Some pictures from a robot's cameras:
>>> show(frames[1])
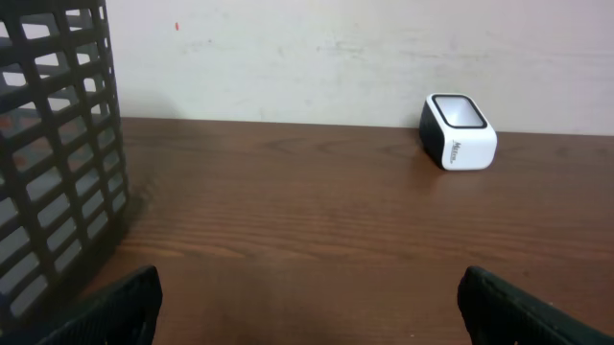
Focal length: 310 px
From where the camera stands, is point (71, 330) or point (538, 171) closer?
point (71, 330)

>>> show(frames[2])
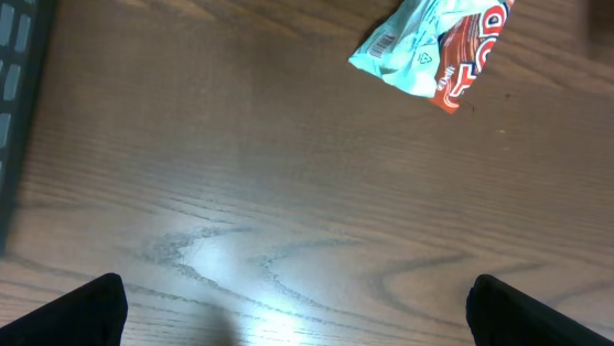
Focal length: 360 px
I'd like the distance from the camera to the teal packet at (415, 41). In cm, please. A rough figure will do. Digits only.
29

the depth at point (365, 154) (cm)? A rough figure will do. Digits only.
34

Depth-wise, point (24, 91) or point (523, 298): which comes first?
point (523, 298)

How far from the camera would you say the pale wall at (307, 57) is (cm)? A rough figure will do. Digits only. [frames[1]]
54

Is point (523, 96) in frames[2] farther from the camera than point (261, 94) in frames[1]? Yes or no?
No.

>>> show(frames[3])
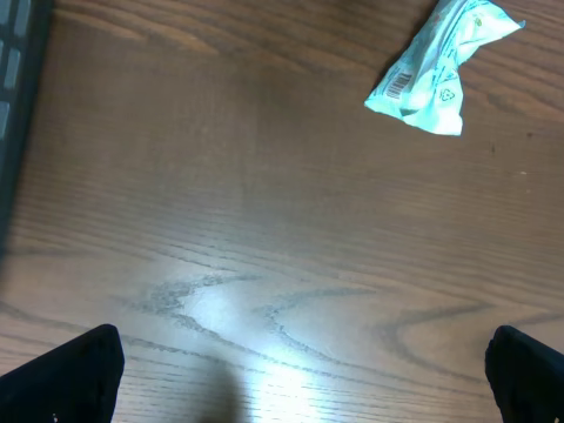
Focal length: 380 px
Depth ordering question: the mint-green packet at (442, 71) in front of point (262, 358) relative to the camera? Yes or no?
Yes.

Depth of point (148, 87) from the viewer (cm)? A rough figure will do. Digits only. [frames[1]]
56

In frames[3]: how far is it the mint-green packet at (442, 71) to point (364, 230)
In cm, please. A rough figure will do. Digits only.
14

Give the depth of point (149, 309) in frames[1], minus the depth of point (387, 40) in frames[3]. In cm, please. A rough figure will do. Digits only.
-24

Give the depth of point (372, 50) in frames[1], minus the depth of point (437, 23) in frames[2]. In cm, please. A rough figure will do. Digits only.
25

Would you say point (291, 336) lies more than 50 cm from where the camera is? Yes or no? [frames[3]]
No.

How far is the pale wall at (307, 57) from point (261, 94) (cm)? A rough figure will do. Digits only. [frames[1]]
11

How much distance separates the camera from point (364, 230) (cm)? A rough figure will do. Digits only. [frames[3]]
34

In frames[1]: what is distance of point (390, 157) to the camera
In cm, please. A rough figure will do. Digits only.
51

